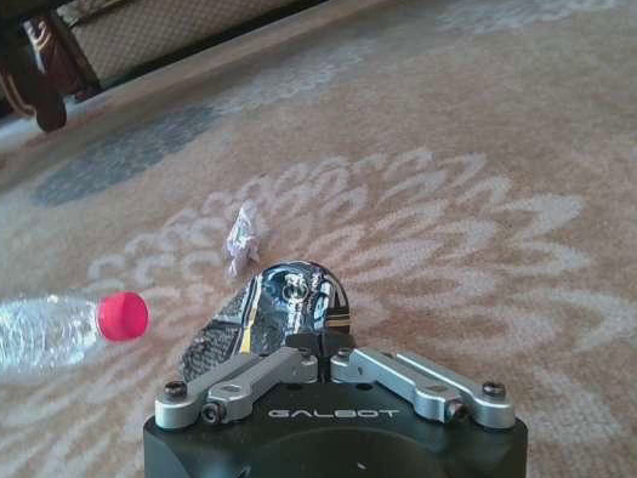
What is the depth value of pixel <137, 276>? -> ~0.426 m
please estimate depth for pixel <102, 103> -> ~1.587 m
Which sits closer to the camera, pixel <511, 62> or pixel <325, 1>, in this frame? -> Pixel <511, 62>
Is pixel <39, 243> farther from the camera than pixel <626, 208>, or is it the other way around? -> Pixel <39, 243>
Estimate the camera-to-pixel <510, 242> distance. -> ~0.296 m
